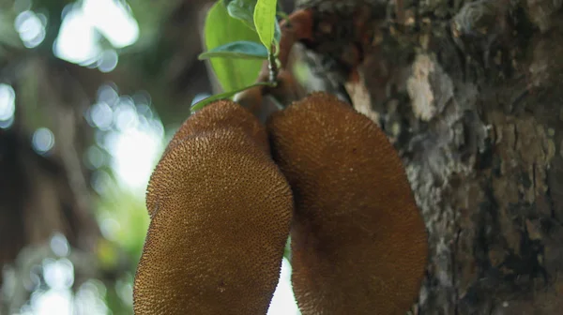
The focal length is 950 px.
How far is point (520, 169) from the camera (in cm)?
126.7
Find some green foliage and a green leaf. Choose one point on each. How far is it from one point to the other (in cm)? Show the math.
Green foliage: pixel (237, 51), depth ≈ 124.5 cm
Green leaf: pixel (222, 97), depth ≈ 129.2 cm
Difference in the image plane ≈ 6.2 cm
Depth difference = 129.2 - 124.5 = 4.7 cm
Distance = sqrt(difference in the image plane^2 + depth difference^2) = sqrt(6.2^2 + 4.7^2) = 7.8 cm
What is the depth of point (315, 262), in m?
1.207
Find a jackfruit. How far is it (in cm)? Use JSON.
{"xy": [208, 124], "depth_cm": 119.9}
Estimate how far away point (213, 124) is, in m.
1.196
